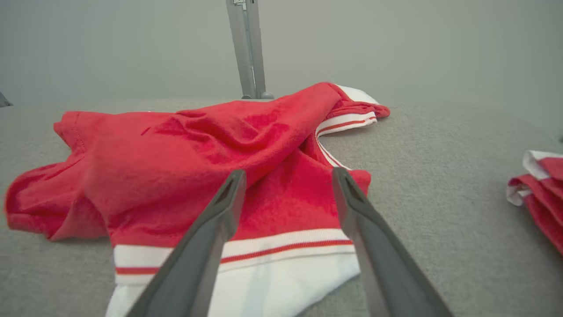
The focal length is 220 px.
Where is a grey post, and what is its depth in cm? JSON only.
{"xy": [248, 49], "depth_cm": 58.5}
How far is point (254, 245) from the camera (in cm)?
14.3
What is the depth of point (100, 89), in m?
0.699
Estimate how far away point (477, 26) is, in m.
0.488
